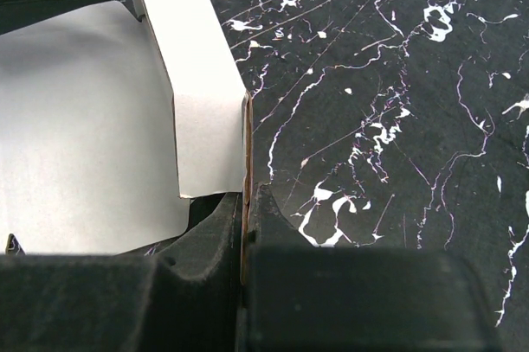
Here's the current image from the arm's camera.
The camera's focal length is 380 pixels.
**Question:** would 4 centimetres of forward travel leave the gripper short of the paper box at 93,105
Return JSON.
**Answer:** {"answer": true}

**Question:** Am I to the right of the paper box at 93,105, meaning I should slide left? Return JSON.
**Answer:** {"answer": true}

